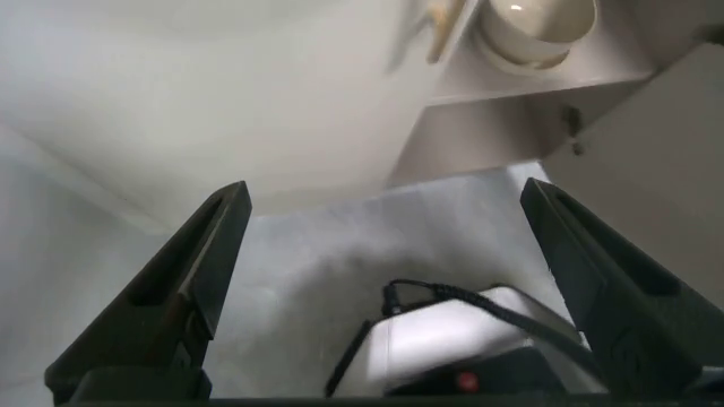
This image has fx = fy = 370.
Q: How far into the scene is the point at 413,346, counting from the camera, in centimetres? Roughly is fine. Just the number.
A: 55
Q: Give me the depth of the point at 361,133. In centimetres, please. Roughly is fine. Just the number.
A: 47
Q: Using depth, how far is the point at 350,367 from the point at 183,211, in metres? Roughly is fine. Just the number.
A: 0.34
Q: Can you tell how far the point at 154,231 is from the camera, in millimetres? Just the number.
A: 599
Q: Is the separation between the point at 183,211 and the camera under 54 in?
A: Yes
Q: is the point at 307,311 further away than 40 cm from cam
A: Yes
